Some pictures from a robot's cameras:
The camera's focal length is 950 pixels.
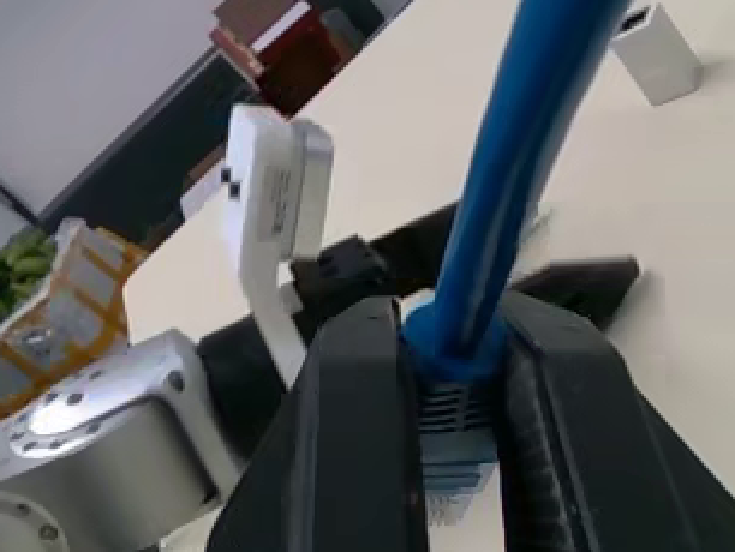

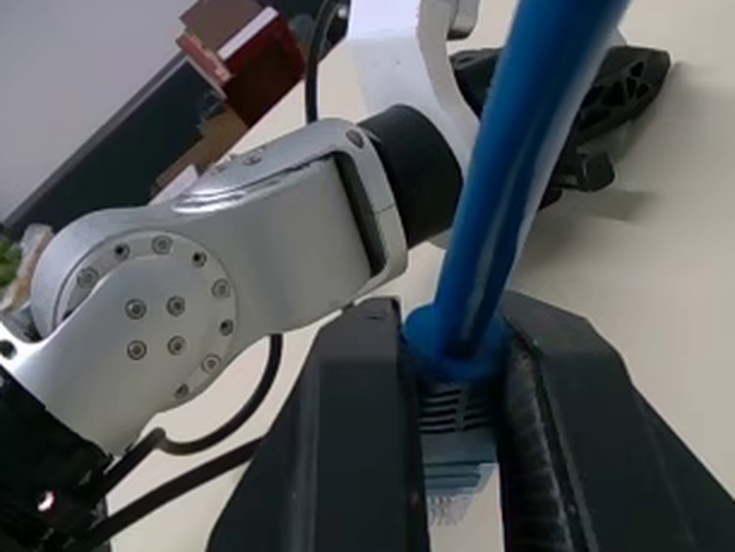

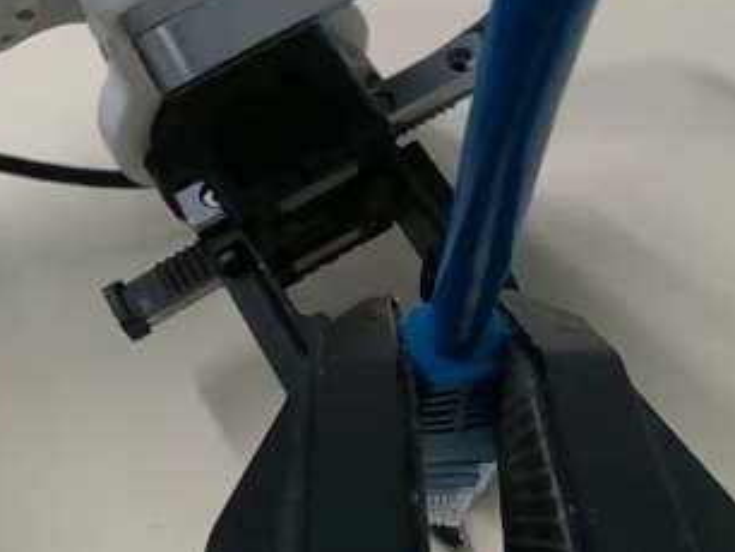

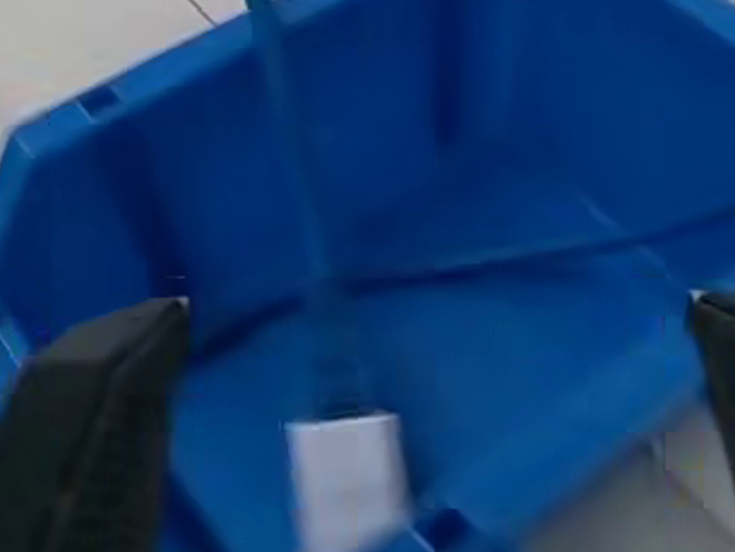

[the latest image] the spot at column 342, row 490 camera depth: 18.9 cm
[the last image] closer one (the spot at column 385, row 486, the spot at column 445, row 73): The spot at column 385, row 486
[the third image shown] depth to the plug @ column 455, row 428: 9.2 cm
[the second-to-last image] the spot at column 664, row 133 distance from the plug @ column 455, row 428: 18.9 cm
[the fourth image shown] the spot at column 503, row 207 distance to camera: 26.3 cm
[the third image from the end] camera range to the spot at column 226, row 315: 27.3 cm
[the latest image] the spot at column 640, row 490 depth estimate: 21.4 cm
